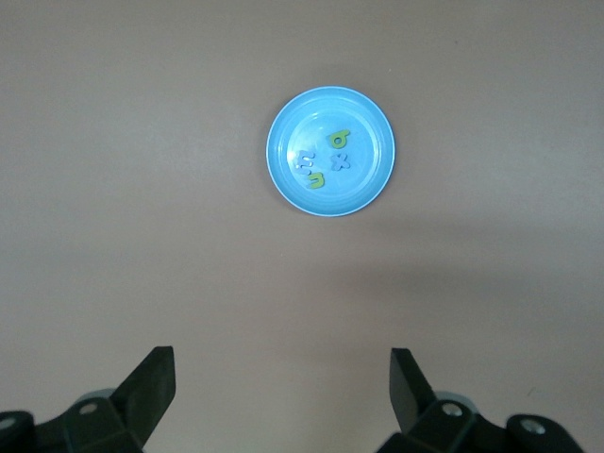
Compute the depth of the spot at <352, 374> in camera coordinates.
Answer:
640 millimeters
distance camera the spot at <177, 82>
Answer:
583 millimeters
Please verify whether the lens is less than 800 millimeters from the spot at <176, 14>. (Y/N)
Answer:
Y
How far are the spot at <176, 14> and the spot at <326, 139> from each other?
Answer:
305 millimeters
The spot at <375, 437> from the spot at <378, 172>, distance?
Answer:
471 millimeters
